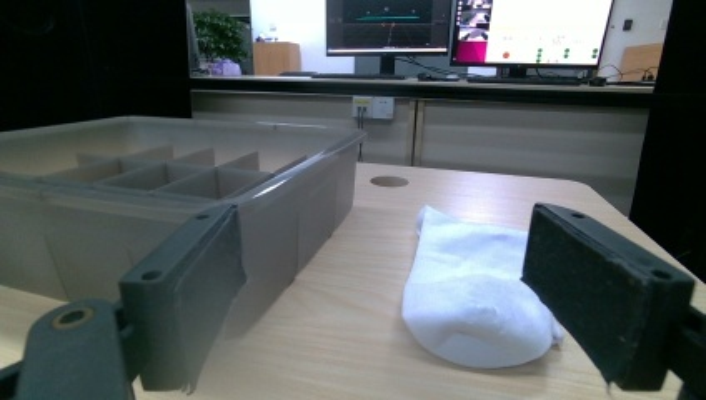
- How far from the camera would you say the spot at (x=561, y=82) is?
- 125 centimeters
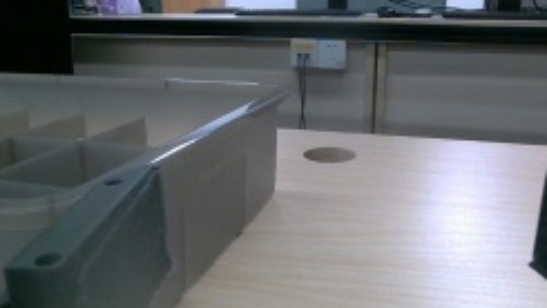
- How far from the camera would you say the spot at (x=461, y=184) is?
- 38 centimeters
